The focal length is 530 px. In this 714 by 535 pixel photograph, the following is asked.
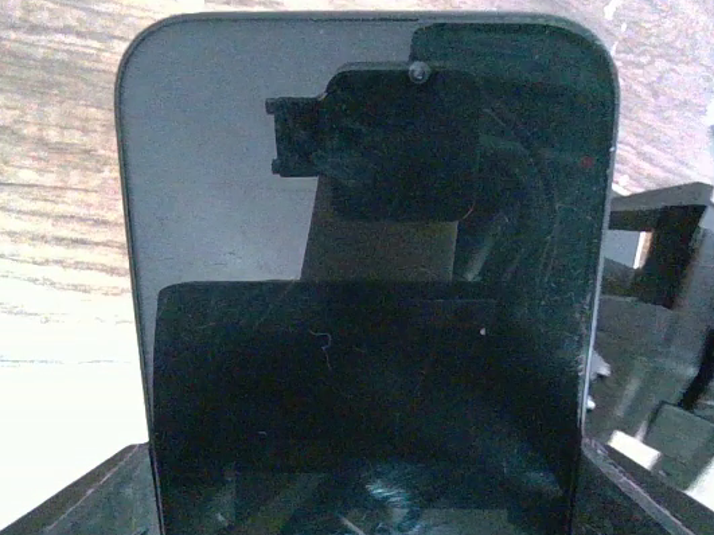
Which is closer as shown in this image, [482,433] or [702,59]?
[482,433]

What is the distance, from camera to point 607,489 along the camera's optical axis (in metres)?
0.08

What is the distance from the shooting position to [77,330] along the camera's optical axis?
0.20 metres

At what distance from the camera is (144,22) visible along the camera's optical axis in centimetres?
20.4

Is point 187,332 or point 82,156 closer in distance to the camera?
point 187,332

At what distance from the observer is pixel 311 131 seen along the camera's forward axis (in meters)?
0.07

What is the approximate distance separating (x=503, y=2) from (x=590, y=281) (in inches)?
10.65

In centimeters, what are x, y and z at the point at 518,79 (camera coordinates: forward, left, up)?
(7.3, -2.2, 2.6)

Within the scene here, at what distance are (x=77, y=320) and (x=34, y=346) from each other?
0.055ft

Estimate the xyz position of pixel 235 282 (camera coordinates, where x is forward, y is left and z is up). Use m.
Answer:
(0.079, 0.018, -0.002)

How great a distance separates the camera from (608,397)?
181mm

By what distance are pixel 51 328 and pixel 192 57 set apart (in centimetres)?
16.2

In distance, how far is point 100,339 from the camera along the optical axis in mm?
204

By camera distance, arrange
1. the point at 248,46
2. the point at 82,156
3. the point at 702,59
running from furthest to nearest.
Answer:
1. the point at 702,59
2. the point at 82,156
3. the point at 248,46

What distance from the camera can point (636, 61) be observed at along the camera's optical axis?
365 mm

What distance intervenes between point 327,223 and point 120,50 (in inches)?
6.63

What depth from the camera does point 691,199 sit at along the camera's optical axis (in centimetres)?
20.5

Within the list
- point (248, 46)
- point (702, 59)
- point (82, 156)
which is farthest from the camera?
point (702, 59)

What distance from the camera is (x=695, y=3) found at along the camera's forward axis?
0.40 metres

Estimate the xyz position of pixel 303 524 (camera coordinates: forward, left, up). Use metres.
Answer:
(0.086, 0.009, -0.043)

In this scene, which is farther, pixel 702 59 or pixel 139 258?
pixel 702 59
